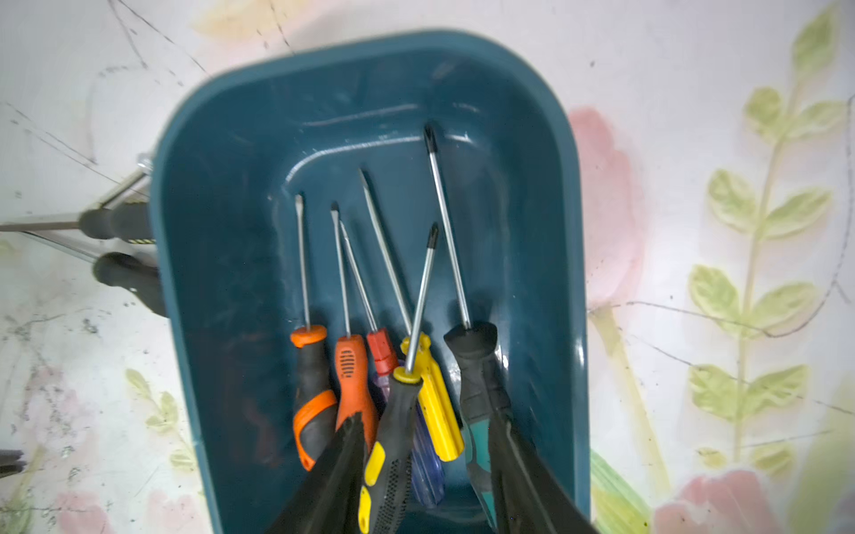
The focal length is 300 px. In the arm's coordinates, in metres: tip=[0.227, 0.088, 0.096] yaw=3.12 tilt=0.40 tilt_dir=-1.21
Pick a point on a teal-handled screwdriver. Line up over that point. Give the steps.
Teal-handled screwdriver: pixel (470, 340)
Going straight down, the gripper lands at: (447, 339)
Offset right in the image ≈ 0.014 m
Offset up in the image ≈ 0.008 m
Image right, in the arm's axes = (cos(yaw), sin(yaw)) = (cos(3.12), sin(3.12)) = (-1.000, 0.022)
Image up, in the arm's axes = (-sin(yaw), cos(yaw)) = (-0.022, -1.000)
Move = offset right × image right + offset up × image up = 0.014 × (-1.000, 0.022) + 0.008 × (-0.022, -1.000) = (-0.014, -0.008) m
New position = tip + move = (0.227, 0.088) + (-0.014, -0.008) = (0.213, 0.080) m
Length of the move = √((-0.014)² + (-0.008)²) = 0.016 m
Lined up to begin with (within 0.02 m)? 0.016 < 0.02, so yes
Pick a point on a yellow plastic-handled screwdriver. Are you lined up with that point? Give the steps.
Yellow plastic-handled screwdriver: pixel (434, 401)
Going straight down, the gripper lands at: (447, 339)
Offset right in the image ≈ -0.005 m
Offset up in the image ≈ -0.030 m
Image right, in the arm's axes = (cos(yaw), sin(yaw)) = (cos(3.12), sin(3.12)) = (-1.000, 0.022)
Image up, in the arm's axes = (-sin(yaw), cos(yaw)) = (-0.022, -1.000)
Move = offset right × image right + offset up × image up = -0.005 × (-1.000, 0.022) + (-0.030) × (-0.022, -1.000) = (0.006, 0.030) m
New position = tip + move = (0.227, 0.088) + (0.006, 0.030) = (0.233, 0.118) m
Length of the move = √(0.006² + 0.030²) = 0.031 m
Lined up (within 0.02 m)? 0.031 ≥ 0.02, so no
